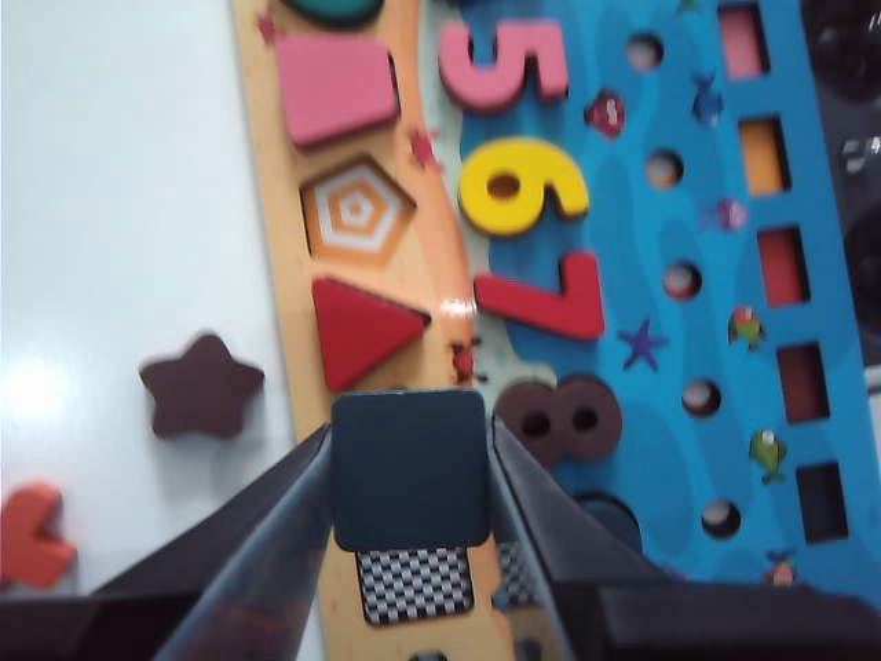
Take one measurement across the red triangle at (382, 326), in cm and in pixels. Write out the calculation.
Actual size ≈ 3.2 cm
Opposite edges: (318, 336), (430, 320)
Size in the image = √((430 - 318)² + (336 - 320)²) = 113 px
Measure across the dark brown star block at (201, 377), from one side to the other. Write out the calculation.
Actual size ≈ 2.7 cm
Opposite edges: (201, 335), (201, 433)
Size in the image = 433 - 335 = 98 px
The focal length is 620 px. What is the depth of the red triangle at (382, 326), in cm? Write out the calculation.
Distance from the camera = focal length × actual size / size in the image = 620 × 3.2 / 113 = 17.6 cm
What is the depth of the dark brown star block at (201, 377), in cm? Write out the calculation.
Distance from the camera = focal length × actual size / size in the image = 620 × 2.7 / 98 = 17.1 cm
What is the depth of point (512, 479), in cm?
9.7
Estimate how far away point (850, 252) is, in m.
0.196
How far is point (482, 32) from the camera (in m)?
0.185
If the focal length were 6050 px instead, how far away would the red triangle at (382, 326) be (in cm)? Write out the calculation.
Distance from the camera = focal length × actual size / size in the image = 6050 × 3.2 / 113 = 171.3 cm
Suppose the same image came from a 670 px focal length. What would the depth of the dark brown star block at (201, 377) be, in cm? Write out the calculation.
Distance from the camera = focal length × actual size / size in the image = 670 × 2.7 / 98 = 18.5 cm
